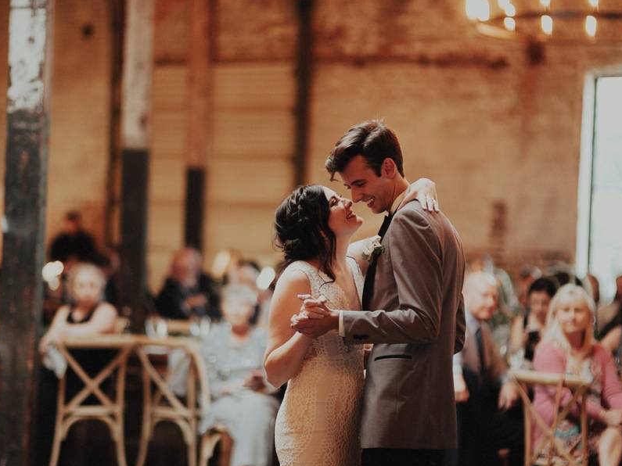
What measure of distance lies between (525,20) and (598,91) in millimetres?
2107

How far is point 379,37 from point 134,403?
20.7ft

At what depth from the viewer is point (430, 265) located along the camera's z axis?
9.68 ft

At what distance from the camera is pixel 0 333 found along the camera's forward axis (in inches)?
228

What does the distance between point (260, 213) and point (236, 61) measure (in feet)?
5.92

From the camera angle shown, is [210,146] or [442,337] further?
[210,146]

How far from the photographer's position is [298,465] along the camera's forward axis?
319 centimetres

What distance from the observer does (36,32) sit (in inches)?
225

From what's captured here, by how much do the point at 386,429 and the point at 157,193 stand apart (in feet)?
33.6

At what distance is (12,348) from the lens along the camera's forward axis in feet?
18.9

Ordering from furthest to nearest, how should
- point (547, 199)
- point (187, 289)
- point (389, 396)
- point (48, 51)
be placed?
point (547, 199), point (187, 289), point (48, 51), point (389, 396)

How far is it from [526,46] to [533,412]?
23.6 ft

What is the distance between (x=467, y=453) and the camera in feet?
17.9

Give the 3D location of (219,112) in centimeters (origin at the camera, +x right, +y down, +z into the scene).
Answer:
(-107, -142, 1279)

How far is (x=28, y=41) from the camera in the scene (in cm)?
572

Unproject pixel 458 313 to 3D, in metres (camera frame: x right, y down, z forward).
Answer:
(0.44, 0.24, 3.28)

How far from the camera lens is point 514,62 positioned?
38.5 ft

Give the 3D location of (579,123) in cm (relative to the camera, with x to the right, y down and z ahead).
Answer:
(285, -116, 1155)

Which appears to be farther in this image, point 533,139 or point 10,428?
point 533,139

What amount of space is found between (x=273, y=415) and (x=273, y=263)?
6.69 metres

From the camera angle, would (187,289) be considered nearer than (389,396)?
No

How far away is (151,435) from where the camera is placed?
21.3 feet

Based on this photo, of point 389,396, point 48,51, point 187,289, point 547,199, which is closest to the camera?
point 389,396
